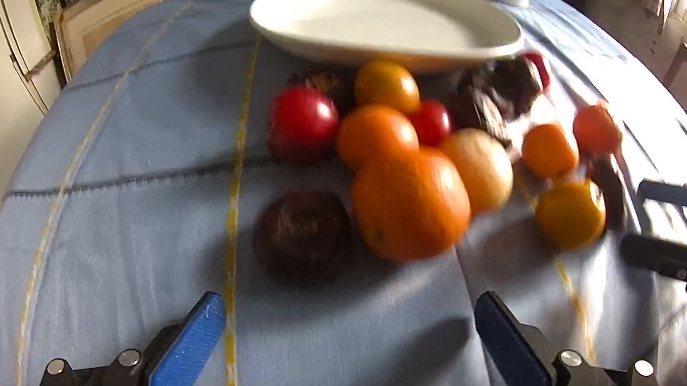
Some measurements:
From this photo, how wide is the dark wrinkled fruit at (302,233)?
1.5 inches
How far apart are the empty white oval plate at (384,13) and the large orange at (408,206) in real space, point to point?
10.9 inches
